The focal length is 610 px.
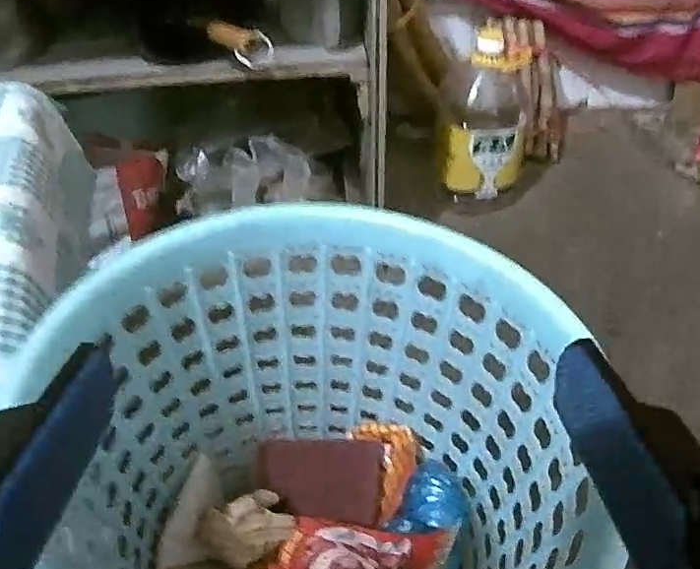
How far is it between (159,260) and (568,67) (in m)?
1.249

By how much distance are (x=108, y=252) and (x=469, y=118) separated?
647 mm

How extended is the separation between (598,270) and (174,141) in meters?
0.771

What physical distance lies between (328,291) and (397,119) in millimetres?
932

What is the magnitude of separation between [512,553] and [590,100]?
1.314 m

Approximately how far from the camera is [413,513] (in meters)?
0.327

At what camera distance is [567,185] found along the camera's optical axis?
117.7cm

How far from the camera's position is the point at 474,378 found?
1.036 ft

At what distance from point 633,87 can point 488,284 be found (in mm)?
1310

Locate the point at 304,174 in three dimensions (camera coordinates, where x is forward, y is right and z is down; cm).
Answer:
(95.4, -7.2, -17.4)

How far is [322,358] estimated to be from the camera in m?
0.360

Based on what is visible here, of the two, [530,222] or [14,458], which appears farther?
[530,222]

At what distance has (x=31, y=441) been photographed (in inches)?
3.33

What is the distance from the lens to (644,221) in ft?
3.579

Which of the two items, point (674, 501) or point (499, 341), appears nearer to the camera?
point (674, 501)

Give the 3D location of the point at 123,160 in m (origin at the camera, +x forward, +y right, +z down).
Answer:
(0.953, -0.380, -0.198)

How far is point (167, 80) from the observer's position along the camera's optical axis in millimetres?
767

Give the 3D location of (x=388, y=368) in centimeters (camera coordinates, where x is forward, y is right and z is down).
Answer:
(35.3, 2.2, 5.0)

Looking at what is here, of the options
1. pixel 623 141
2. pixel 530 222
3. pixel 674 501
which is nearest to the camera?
pixel 674 501

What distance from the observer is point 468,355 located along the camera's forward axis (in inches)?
12.29

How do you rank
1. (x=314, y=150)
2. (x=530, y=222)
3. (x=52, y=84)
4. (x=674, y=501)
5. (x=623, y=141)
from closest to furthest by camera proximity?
(x=674, y=501), (x=52, y=84), (x=314, y=150), (x=530, y=222), (x=623, y=141)

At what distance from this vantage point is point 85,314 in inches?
9.93

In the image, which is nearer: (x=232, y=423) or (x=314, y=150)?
(x=232, y=423)
